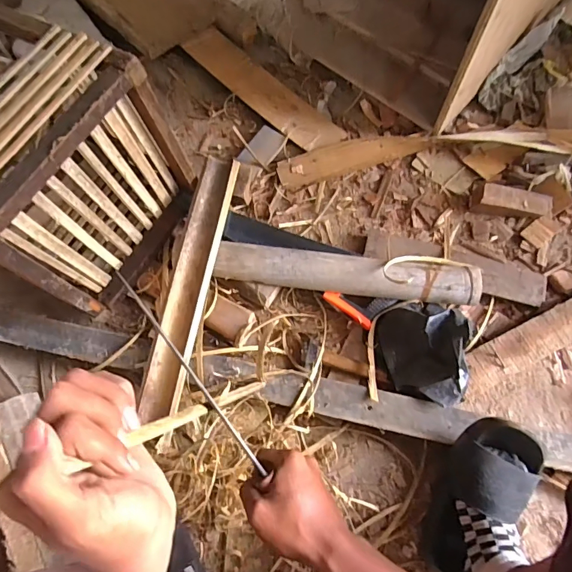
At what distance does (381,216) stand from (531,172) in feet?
0.984

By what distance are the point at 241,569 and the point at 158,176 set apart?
629 millimetres

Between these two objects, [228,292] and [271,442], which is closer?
[271,442]

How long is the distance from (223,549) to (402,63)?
966 millimetres

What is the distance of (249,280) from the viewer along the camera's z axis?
74.9cm

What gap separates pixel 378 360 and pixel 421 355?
0.240 ft

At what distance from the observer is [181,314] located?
2.311ft

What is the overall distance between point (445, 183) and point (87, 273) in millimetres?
679

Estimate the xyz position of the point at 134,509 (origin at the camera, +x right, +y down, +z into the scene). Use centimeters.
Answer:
(-7.9, 11.6, 22.5)

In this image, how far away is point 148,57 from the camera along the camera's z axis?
36.48 inches

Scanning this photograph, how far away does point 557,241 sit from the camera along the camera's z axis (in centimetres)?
80.4

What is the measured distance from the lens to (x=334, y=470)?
70.0cm

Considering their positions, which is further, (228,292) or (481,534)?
(228,292)

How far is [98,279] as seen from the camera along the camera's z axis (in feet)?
2.335

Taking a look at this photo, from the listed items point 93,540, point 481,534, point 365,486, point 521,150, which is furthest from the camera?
point 521,150

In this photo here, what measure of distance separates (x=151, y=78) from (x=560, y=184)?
33.71 inches

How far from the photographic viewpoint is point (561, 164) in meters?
0.799

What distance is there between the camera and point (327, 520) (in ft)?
1.315

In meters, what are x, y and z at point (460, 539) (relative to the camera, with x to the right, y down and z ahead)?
(0.251, 0.365, 0.624)

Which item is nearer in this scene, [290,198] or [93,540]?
[93,540]

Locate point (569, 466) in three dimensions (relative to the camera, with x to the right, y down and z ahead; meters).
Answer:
(0.430, 0.274, 0.656)

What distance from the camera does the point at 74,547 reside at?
20.8 centimetres

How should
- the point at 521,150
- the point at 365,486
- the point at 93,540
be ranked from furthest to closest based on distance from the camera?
the point at 521,150, the point at 365,486, the point at 93,540
